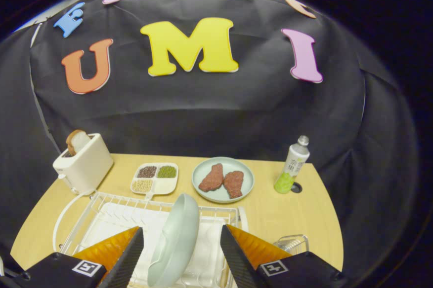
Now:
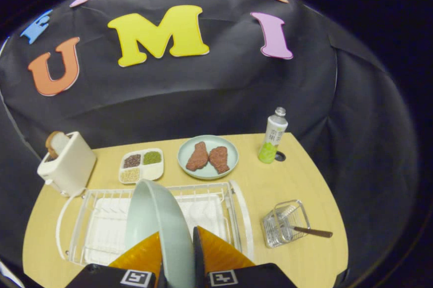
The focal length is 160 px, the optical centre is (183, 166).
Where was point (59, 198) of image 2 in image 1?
[69, 193]
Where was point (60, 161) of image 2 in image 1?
[77, 158]
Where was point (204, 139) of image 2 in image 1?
[222, 161]
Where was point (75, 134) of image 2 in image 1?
[97, 136]
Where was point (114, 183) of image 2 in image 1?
[124, 190]
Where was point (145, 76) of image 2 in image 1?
[173, 88]
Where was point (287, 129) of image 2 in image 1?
[308, 160]
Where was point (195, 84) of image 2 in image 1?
[222, 103]
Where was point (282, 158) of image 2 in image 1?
[298, 189]
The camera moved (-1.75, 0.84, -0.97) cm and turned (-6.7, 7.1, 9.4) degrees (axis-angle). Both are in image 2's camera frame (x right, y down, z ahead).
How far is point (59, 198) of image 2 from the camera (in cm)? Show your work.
Same point in image 1: (69, 193)
Lens distortion: too large to triangulate
Estimated depth: about 49.0 cm
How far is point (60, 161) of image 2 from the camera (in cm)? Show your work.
Same point in image 1: (77, 158)
Lens distortion: too large to triangulate
Estimated depth: about 39.1 cm
